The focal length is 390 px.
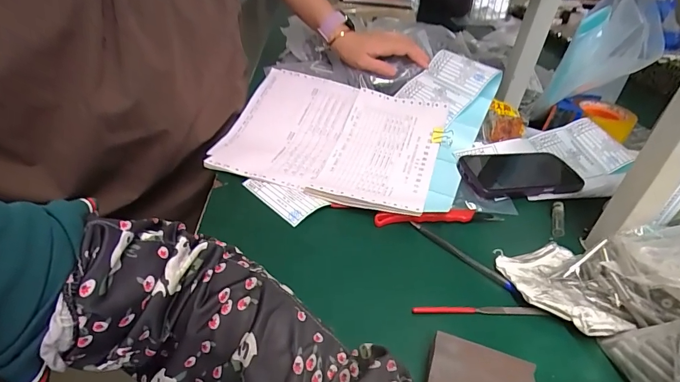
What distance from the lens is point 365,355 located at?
24.8cm

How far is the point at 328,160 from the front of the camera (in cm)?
53.8

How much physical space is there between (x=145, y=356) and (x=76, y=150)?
275mm

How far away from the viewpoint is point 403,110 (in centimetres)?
61.9

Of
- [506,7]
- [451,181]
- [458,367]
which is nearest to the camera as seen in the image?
[458,367]

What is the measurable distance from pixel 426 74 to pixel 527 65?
15.9cm

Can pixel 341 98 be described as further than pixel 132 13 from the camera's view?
Yes

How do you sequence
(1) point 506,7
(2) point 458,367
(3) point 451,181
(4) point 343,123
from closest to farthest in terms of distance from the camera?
(2) point 458,367 < (3) point 451,181 < (4) point 343,123 < (1) point 506,7

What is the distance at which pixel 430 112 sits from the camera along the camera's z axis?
1.989ft

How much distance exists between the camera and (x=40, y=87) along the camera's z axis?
1.234 ft

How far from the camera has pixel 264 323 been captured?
0.230 meters

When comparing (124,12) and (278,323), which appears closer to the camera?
(278,323)

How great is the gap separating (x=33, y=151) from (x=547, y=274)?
0.563 meters

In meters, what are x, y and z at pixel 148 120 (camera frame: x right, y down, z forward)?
(-0.207, -0.076, 0.419)

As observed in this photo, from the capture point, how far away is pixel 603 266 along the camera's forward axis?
373mm

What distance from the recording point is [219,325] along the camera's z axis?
228 millimetres

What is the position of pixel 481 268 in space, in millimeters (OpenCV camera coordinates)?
(149, 82, 406)

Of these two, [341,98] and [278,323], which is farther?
[341,98]

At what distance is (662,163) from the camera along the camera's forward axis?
0.363 metres

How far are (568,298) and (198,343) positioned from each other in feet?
1.075

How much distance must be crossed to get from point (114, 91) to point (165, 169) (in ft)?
0.472

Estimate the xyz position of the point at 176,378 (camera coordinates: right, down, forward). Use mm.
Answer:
(-102, 117, 241)

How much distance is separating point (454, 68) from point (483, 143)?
14.4 centimetres
